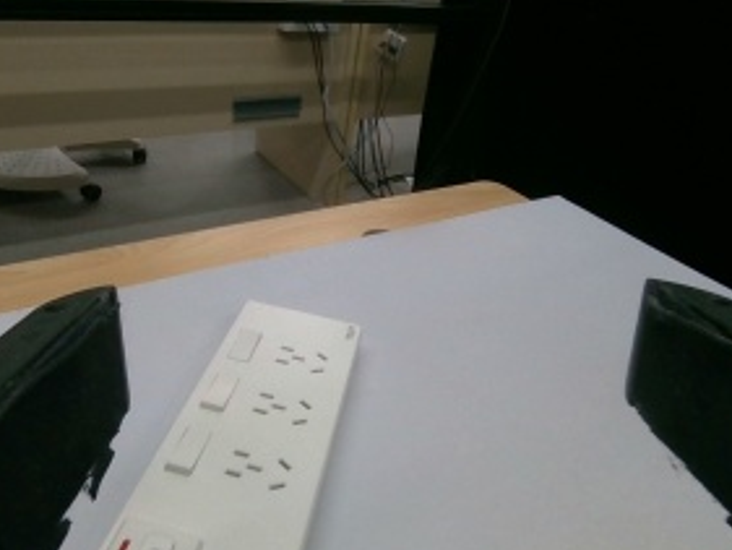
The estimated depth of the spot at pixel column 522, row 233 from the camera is 611 millimeters.
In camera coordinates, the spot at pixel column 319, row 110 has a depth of 1683 millimeters.
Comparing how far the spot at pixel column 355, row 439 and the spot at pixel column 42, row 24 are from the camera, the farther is the spot at pixel column 42, row 24.
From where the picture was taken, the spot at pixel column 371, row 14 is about 1223 millimeters away.
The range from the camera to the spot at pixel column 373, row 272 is 503 millimeters.
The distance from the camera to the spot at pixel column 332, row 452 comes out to 333 millimeters.
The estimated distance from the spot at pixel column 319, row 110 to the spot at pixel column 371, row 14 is 490 millimeters.
